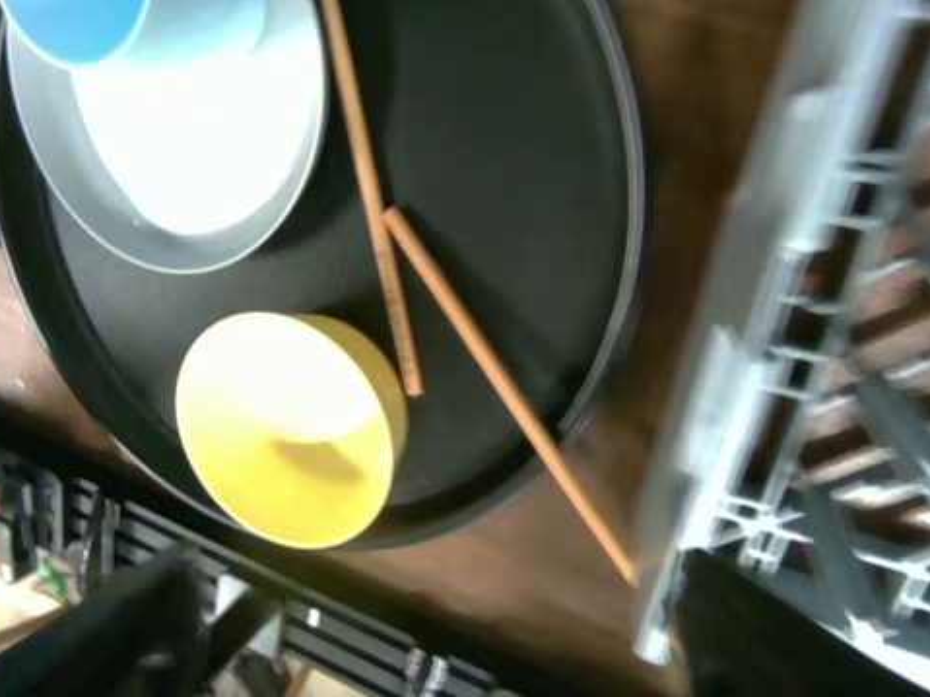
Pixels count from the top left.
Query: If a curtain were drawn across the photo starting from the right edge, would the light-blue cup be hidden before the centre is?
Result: no
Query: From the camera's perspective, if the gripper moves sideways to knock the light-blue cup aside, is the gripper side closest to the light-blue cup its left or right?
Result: left
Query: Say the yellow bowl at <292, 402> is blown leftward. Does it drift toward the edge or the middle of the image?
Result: the edge
